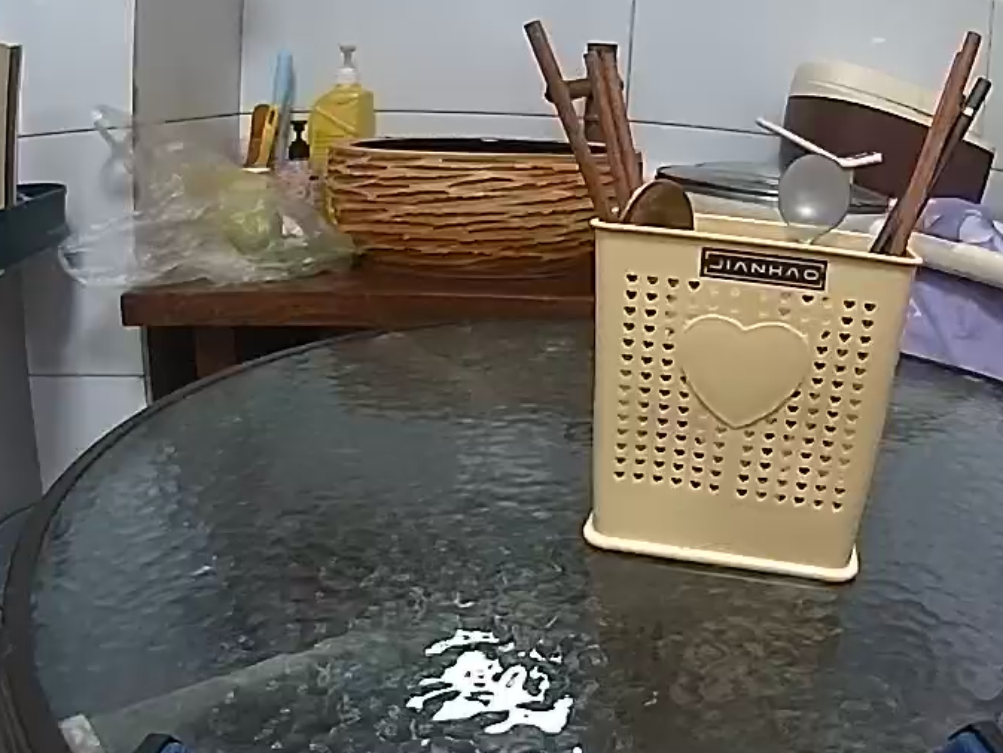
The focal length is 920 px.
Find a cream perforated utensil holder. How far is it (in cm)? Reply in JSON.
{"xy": [749, 404], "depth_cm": 39.8}
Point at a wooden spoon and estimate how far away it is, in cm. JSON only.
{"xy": [659, 206], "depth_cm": 41.4}
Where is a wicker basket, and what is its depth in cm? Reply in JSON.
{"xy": [459, 203], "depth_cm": 93.7}
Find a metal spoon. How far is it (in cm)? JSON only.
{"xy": [819, 188], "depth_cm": 41.6}
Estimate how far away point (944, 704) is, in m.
0.337
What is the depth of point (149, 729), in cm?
29.6
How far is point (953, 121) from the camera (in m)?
0.391
